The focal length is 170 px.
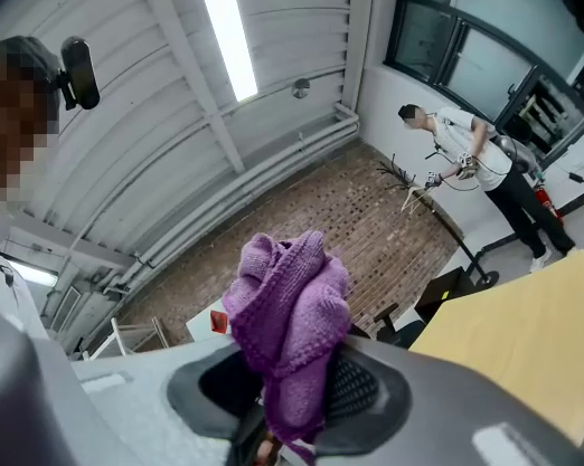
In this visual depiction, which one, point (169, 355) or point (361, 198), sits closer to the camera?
point (169, 355)

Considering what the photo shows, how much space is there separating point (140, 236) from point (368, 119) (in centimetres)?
352.8

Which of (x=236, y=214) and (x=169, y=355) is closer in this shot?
(x=169, y=355)

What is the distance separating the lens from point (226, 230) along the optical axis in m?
2.017

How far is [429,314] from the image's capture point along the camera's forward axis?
1058 mm

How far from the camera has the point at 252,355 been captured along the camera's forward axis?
6.4 cm

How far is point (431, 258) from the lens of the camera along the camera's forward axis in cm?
167.5

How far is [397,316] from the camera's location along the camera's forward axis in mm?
1474

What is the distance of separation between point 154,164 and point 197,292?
4.757ft

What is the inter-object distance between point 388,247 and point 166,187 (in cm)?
259.7

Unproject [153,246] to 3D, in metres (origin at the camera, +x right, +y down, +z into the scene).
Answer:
(-1.533, 0.115, 1.557)

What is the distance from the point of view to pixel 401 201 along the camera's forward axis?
1.989 metres

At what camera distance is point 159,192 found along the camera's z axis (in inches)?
62.54

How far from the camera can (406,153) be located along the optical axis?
1983mm

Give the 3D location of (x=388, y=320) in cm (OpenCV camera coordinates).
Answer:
(80.2, 70.1, 115.8)

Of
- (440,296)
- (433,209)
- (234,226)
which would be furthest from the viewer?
(234,226)

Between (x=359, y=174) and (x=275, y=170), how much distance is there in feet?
3.731
